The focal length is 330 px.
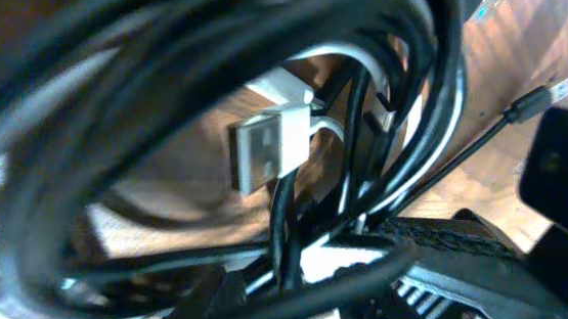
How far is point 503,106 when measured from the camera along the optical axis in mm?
181

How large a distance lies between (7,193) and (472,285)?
0.389 ft

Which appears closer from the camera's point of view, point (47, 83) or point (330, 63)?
point (47, 83)

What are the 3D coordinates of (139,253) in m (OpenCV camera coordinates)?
(-0.042, 0.027, 0.096)

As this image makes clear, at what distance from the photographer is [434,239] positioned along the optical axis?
12.1cm

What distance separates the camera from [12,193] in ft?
0.20

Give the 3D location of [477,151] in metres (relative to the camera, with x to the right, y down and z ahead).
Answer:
(0.120, -0.005, 0.205)

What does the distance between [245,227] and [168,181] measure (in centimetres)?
4.1

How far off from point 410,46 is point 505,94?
124mm

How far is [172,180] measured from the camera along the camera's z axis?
8.6cm

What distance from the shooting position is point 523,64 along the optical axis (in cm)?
15.9

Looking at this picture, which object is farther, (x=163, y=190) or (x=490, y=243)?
(x=490, y=243)

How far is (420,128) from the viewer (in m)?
0.10

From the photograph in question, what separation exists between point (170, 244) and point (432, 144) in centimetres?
8.4

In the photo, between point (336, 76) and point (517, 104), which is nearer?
point (336, 76)

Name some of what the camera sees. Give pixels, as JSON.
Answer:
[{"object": "small white plug", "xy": [262, 153]}]

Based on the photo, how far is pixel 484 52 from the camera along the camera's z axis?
13.2 cm

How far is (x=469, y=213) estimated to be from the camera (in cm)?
16.1
